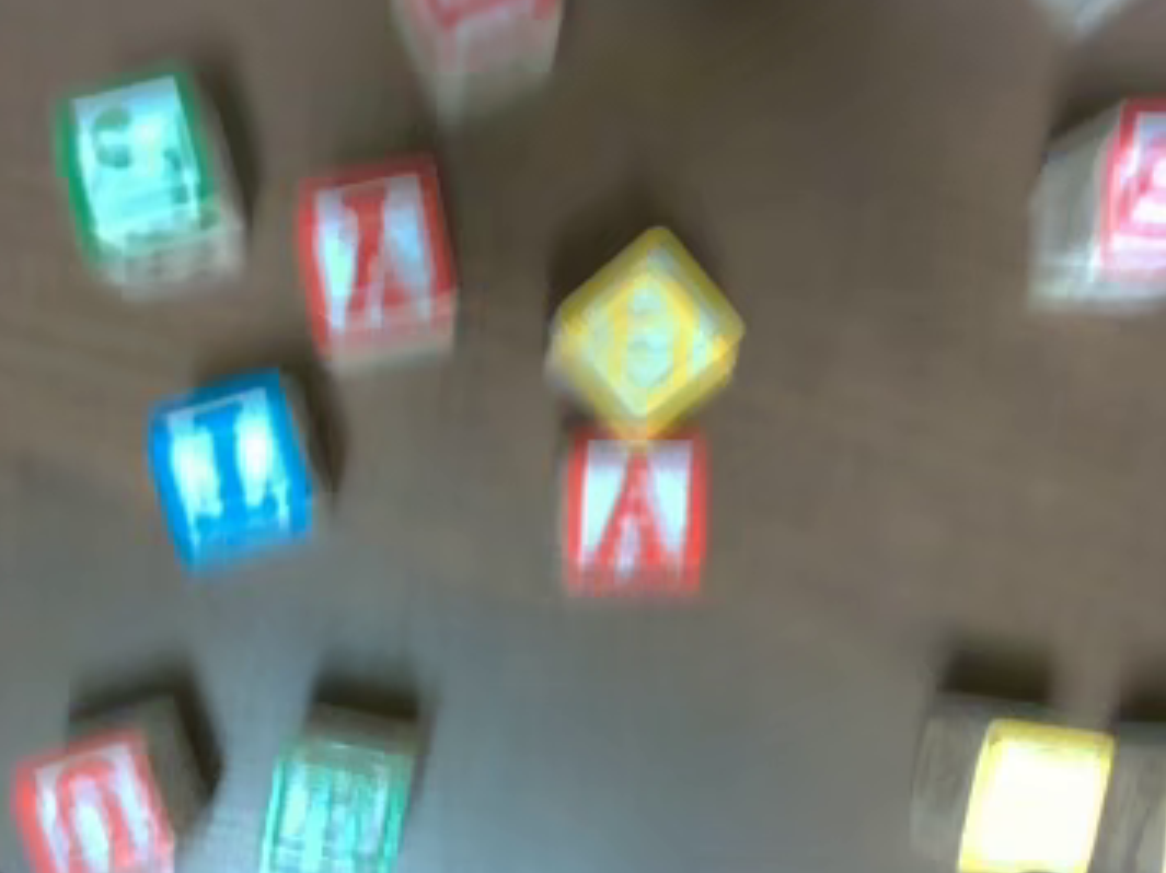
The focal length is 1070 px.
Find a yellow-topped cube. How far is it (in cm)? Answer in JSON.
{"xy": [1032, 815], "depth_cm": 23.8}
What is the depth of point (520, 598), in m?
0.26
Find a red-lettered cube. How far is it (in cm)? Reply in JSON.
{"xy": [376, 247], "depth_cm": 22.6}
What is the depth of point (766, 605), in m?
0.26
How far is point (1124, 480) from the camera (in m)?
0.26
